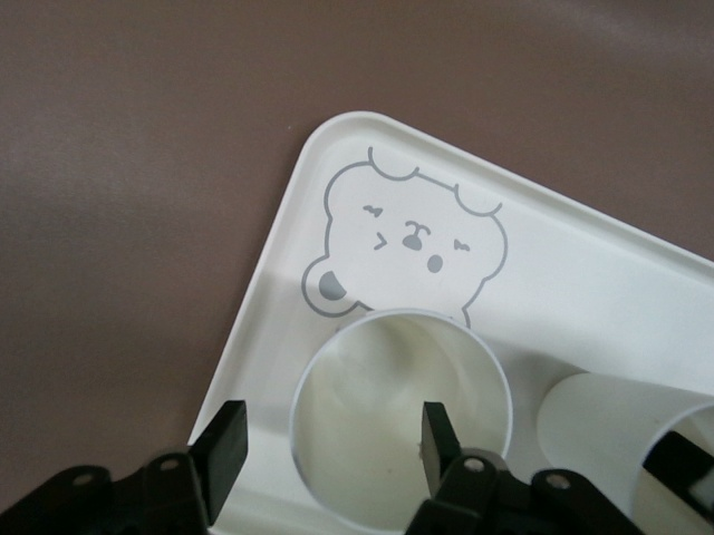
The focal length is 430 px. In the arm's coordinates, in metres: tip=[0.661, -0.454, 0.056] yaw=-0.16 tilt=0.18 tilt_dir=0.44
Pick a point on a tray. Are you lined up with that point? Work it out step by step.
Tray: pixel (395, 220)
Spot straight below the gripper: (325, 402)
Gap right in the image ≈ 0.038 m
Gap up in the image ≈ 0.089 m
Image right, in the arm's axes = (cos(yaw), sin(yaw)) = (cos(-0.16), sin(-0.16)) = (0.987, -0.159)
Image up, in the arm's axes = (-sin(yaw), cos(yaw)) = (0.159, 0.987)
Move = gap right × image right + gap up × image up = 0.038 × (0.987, -0.159) + 0.089 × (0.159, 0.987) = (0.052, 0.082) m
Goal = tip + move = (0.661, -0.454) + (0.052, 0.082) = (0.713, -0.372) m
Distance to move = √(0.052² + 0.082²) = 0.097 m
Lined up (within 0.02 m)? 0.097 ≥ 0.02, so no
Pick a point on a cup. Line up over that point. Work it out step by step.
Cup: pixel (365, 387)
Spot straight below the gripper: (325, 402)
Gap right in the image ≈ 0.021 m
Gap up in the image ≈ 0.003 m
Image right, in the arm's axes = (cos(yaw), sin(yaw)) = (cos(-0.16), sin(-0.16)) = (0.987, -0.159)
Image up, in the arm's axes = (-sin(yaw), cos(yaw)) = (0.159, 0.987)
Move = gap right × image right + gap up × image up = 0.021 × (0.987, -0.159) + 0.003 × (0.159, 0.987) = (0.021, 0.000) m
Goal = tip + move = (0.661, -0.454) + (0.021, 0.000) = (0.682, -0.454) m
Distance to move = √(0.021² + 0.000²) = 0.021 m
Lined up already (within 0.02 m)? 0.021 ≥ 0.02, so no
